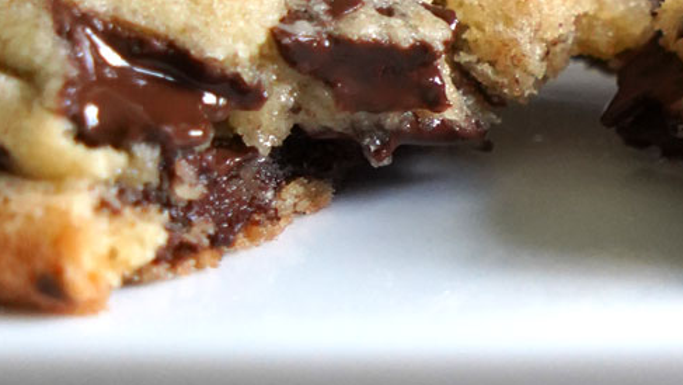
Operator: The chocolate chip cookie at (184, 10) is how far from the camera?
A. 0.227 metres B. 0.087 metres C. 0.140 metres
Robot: A
